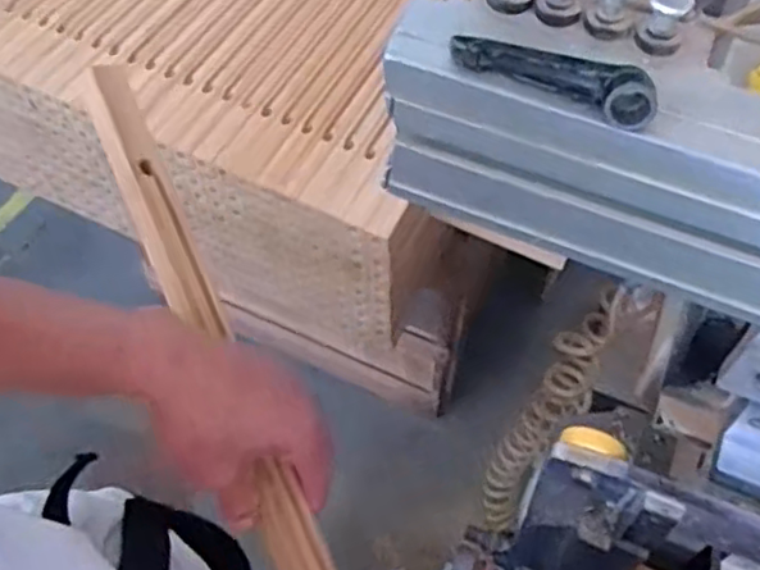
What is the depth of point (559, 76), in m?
0.332
